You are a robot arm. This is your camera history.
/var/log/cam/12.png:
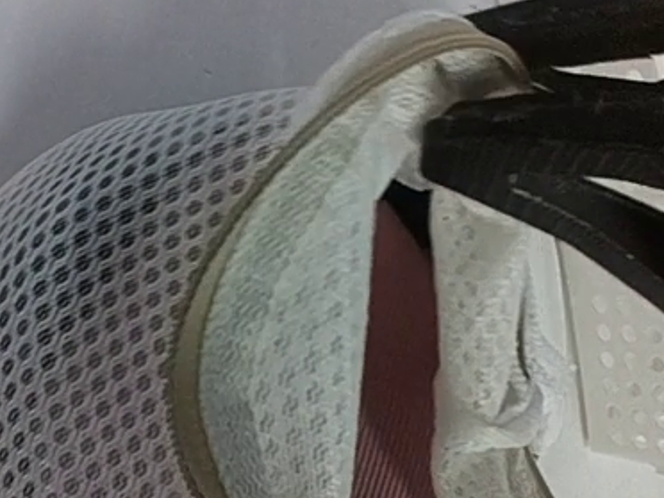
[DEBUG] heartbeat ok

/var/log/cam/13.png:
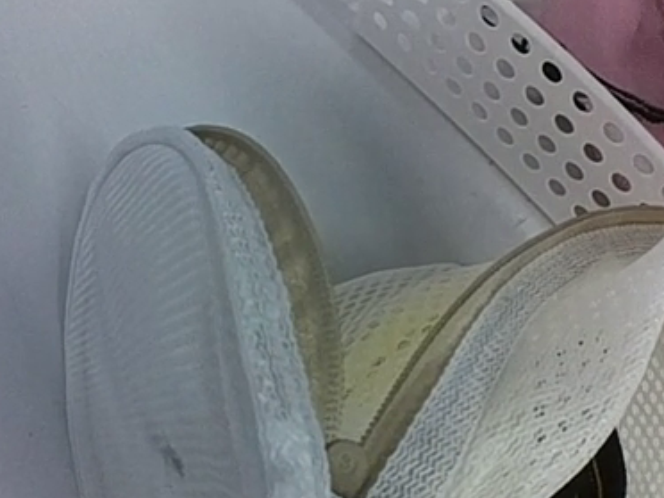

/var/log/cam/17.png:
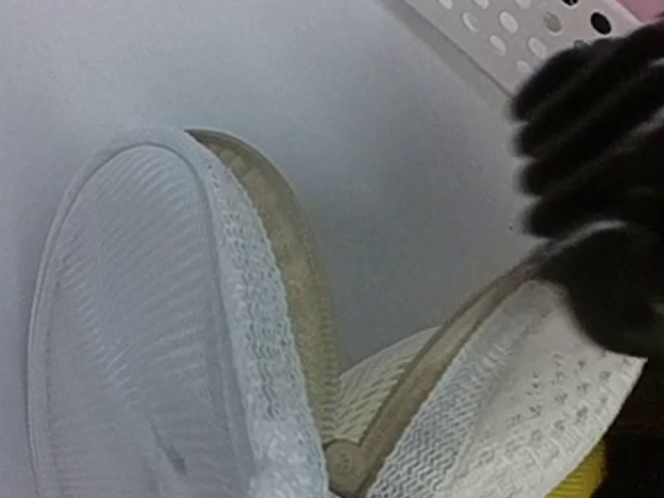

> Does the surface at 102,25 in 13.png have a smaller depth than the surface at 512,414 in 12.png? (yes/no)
No
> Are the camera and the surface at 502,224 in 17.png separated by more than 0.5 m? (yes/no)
No
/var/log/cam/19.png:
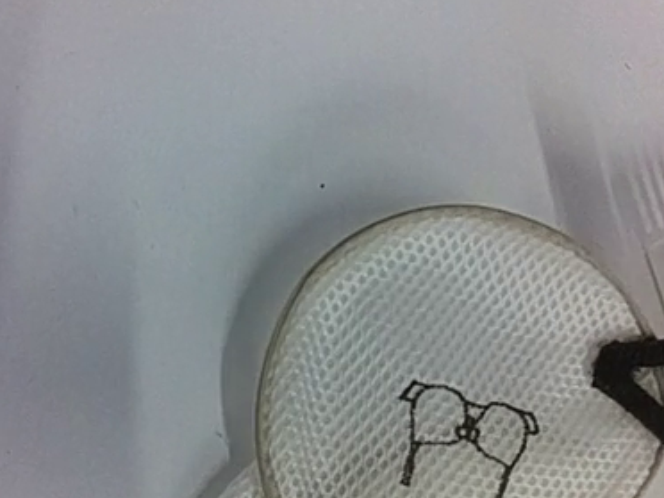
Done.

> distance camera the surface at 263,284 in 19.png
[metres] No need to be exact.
Approx. 0.25 m
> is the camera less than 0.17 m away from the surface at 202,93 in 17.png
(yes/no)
No
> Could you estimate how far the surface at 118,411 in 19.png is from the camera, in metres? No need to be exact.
Approx. 0.21 m
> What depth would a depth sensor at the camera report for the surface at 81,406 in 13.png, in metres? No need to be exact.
Approx. 0.19 m
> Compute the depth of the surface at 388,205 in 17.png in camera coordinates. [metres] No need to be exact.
Approx. 0.23 m
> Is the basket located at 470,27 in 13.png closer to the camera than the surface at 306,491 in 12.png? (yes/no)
No
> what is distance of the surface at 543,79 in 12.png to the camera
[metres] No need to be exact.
Approx. 0.11 m
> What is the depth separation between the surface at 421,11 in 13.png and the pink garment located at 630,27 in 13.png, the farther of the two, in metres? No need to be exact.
Approx. 0.05 m
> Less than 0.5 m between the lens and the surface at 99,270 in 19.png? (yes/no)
Yes
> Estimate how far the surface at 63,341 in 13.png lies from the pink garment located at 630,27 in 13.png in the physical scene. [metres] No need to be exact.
Approx. 0.30 m
